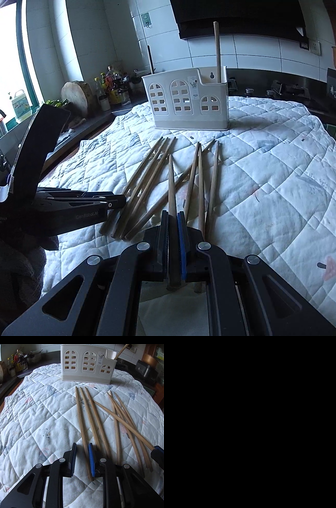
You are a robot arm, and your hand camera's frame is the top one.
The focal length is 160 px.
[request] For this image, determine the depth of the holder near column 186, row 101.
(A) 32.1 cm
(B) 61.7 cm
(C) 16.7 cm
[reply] A
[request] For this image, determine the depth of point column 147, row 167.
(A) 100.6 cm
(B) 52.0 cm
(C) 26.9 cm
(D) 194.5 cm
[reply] C
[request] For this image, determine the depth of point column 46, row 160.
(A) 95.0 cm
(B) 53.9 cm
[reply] B
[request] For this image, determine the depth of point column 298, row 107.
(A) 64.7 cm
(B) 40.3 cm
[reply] B
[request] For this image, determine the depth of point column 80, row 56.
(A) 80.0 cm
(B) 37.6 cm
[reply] A
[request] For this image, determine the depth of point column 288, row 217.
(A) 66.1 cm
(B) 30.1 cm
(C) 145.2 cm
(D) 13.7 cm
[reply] D
